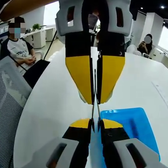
Query: Please tell me the depth of the surface at (117, 57) as seen from the camera.
Result: Depth: 2.6 inches.
Query: The surface at (122, 20) or the surface at (40, 89): which one is nearer the camera?
Result: The surface at (122, 20), it seems.
Query: For the surface at (151, 31) and the surface at (121, 86), whose distance to the camera is larger?
Result: Farther: the surface at (151, 31)
Query: Estimate the real-world distance between the surface at (117, 57) and the surface at (122, 20).
Result: Roughly 1.6 inches.
